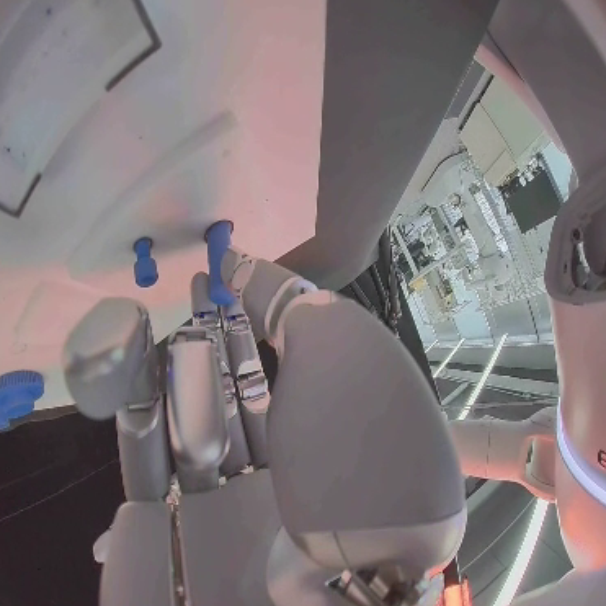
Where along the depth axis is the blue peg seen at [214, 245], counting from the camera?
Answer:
approx. 0.127 metres
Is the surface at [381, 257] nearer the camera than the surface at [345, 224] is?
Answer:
no
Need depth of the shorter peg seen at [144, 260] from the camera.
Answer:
approx. 0.098 metres
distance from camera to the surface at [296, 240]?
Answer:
approx. 0.235 metres
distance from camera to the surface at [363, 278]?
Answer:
approx. 0.712 metres
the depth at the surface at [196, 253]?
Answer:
approx. 0.146 metres
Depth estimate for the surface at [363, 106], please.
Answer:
approx. 0.125 metres
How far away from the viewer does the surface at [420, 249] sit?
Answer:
approx. 3.203 metres
